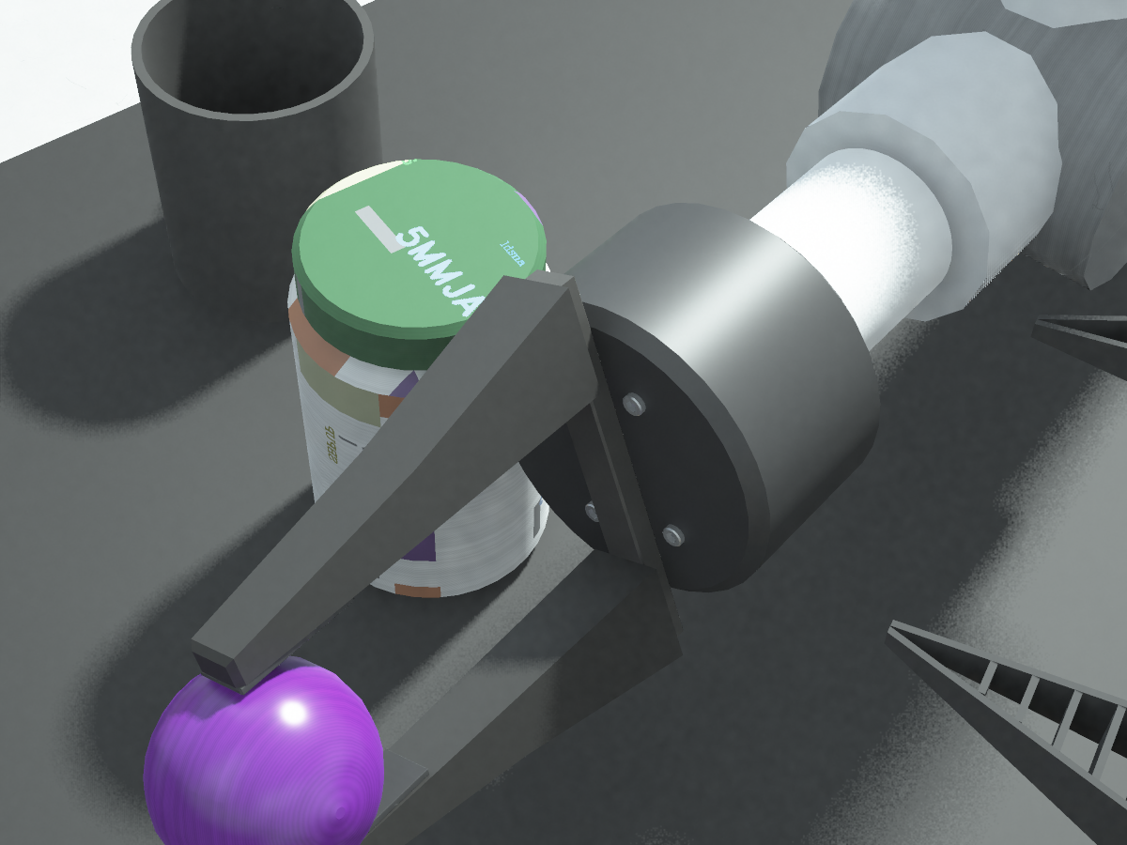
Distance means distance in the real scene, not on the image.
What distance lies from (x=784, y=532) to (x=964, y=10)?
0.154m

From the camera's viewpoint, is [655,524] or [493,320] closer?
[493,320]

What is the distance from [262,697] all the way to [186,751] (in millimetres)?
16

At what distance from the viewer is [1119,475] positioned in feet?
1.731

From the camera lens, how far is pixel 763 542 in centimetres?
35.5

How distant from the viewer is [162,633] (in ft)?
1.585

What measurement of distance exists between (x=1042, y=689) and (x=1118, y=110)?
0.156 meters

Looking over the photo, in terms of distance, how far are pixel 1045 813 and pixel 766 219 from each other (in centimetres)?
17.8

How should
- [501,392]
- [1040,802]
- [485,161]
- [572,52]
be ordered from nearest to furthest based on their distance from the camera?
[501,392], [1040,802], [485,161], [572,52]

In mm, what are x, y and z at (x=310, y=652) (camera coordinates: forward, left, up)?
(481, 70, -63)

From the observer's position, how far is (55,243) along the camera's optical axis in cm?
57.9

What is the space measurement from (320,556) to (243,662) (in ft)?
0.077

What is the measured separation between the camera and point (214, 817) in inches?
11.62

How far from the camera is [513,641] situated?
1.197ft

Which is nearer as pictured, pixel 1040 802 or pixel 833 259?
pixel 833 259

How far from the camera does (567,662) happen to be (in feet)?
1.175

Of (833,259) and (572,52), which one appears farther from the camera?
(572,52)

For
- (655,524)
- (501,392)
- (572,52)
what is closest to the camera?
(501,392)

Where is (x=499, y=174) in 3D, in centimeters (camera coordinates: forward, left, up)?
(60.6, 2.2, 8.6)

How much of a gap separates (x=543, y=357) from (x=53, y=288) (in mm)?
283

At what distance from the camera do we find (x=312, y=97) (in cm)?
57.2

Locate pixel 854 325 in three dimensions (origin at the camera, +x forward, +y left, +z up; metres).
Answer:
(0.362, -0.060, 0.020)

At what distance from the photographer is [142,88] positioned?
50.7 centimetres
